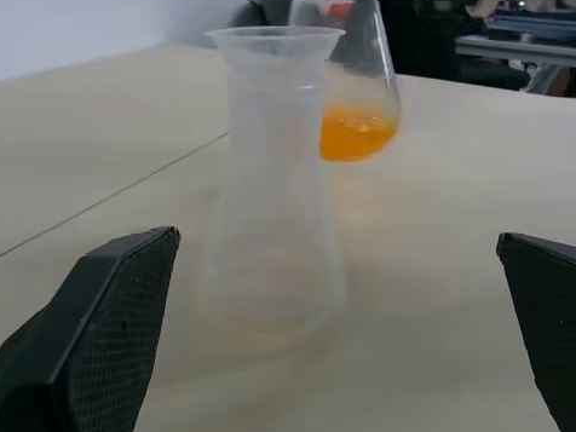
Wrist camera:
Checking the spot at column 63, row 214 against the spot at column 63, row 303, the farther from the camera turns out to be the spot at column 63, row 214.
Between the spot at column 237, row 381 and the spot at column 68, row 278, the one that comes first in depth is the spot at column 68, row 278.
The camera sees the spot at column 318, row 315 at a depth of 26 centimetres.
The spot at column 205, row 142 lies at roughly 48 centimetres from the camera.
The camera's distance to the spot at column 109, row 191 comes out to 38 centimetres.
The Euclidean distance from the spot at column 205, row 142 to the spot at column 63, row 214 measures 17 centimetres.
